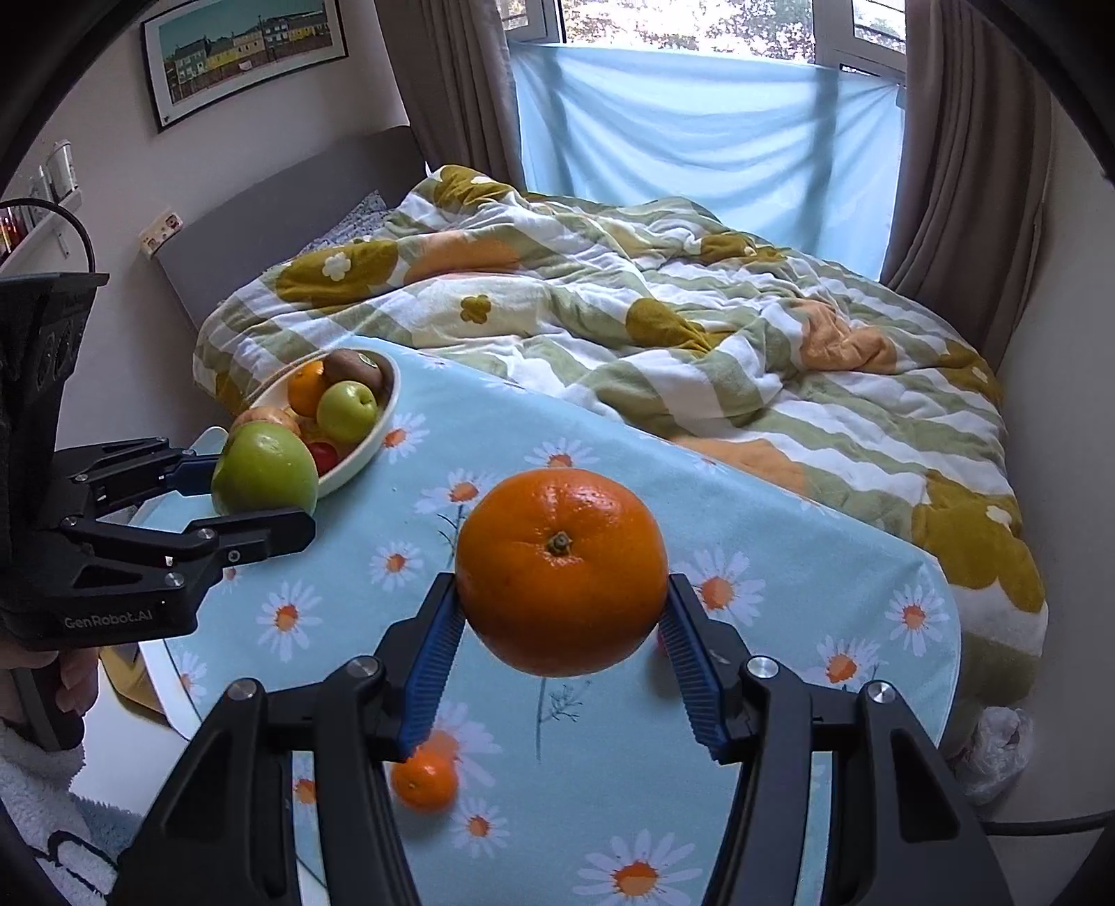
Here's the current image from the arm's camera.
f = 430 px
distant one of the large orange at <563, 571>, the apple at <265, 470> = apple
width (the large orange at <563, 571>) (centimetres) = 5
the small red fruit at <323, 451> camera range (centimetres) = 33
